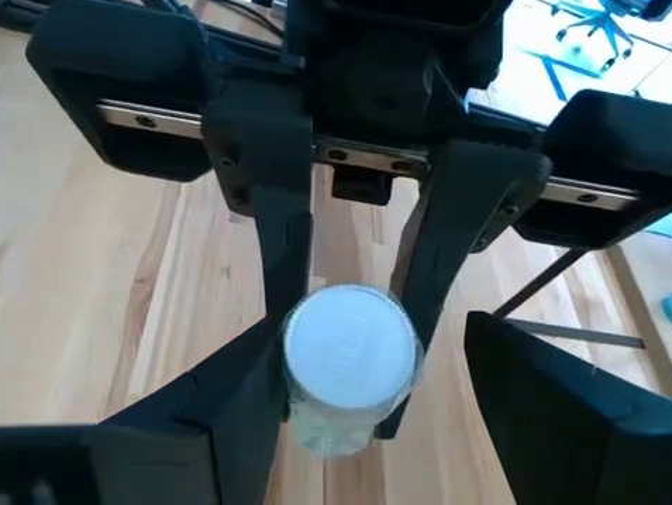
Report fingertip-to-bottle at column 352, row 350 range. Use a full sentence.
The distance from the fingertips to the bottle at column 352, row 350 is 2.5 cm.
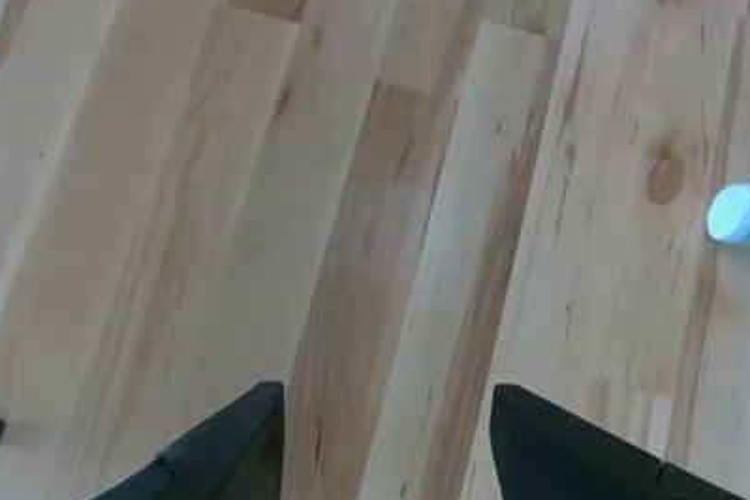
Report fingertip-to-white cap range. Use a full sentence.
The distance from the fingertips to the white cap is 25.2 cm.
